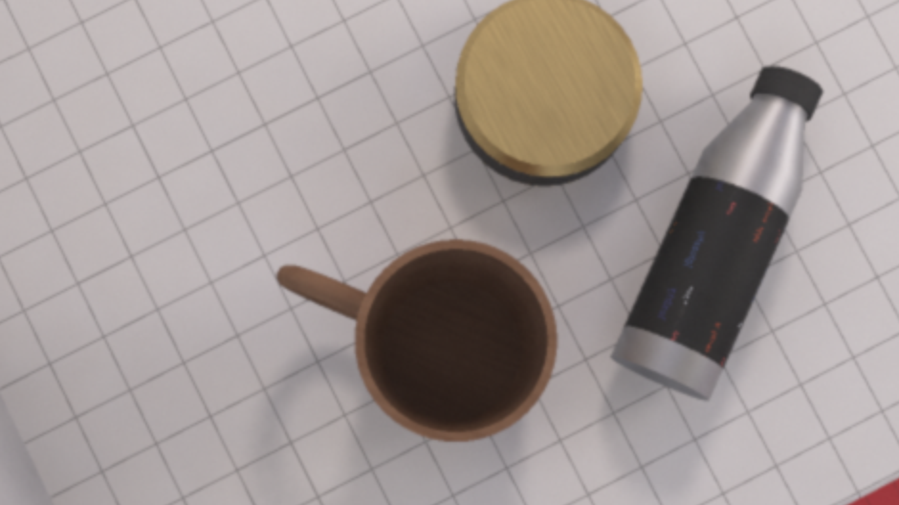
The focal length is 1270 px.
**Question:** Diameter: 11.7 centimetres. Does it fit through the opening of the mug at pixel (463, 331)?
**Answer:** no

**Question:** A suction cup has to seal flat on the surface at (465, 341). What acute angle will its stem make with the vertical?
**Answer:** about 0 deg

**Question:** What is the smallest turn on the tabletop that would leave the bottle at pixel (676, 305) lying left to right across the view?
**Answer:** about 65 deg

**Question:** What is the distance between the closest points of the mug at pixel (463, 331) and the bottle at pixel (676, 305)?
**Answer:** about 3.4 centimetres

